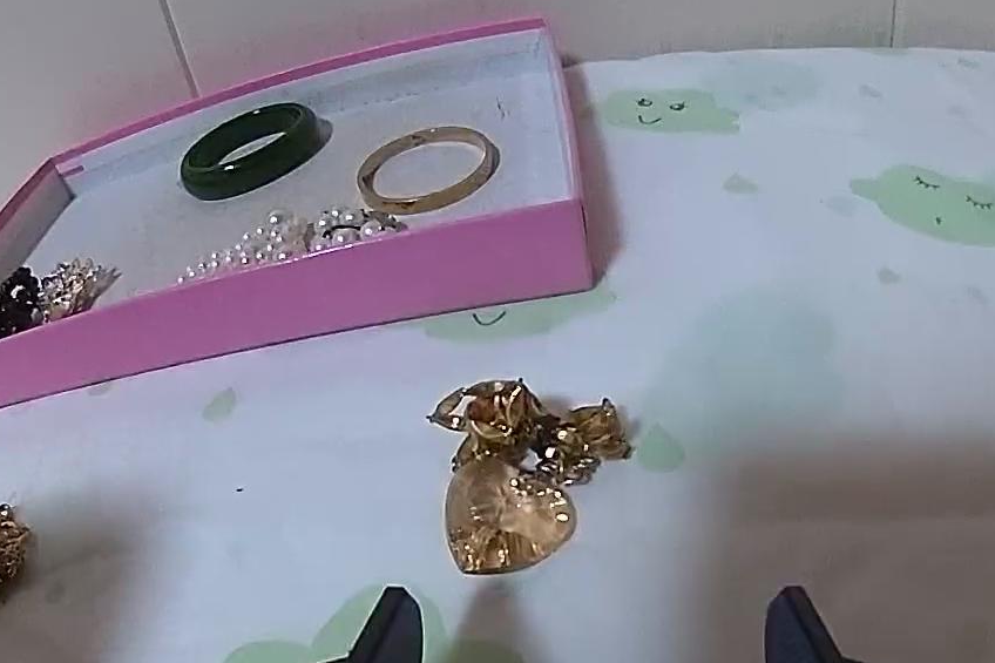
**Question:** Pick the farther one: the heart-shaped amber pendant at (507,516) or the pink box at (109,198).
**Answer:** pink box

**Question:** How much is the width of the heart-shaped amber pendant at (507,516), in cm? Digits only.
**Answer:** 2.8

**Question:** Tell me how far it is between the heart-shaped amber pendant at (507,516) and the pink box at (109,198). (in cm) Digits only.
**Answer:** 32.1

